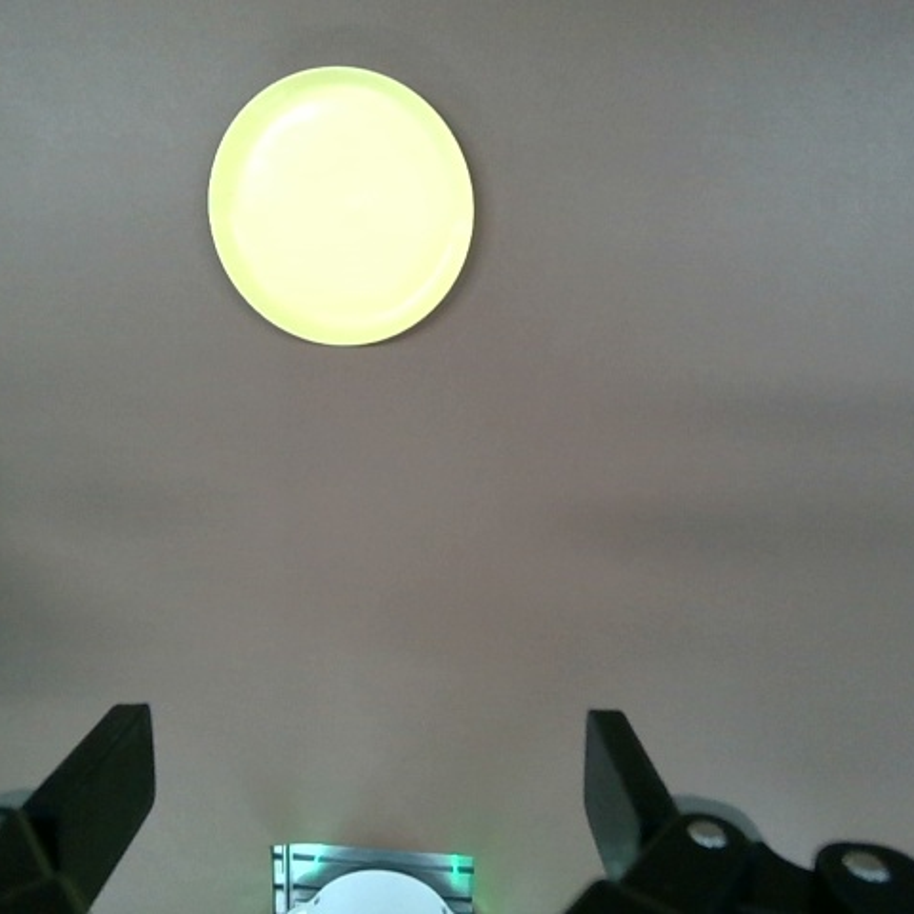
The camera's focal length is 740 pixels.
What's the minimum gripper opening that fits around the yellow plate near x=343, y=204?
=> Roughly 186 millimeters
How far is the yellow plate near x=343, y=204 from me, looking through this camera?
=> Roughly 522 millimeters
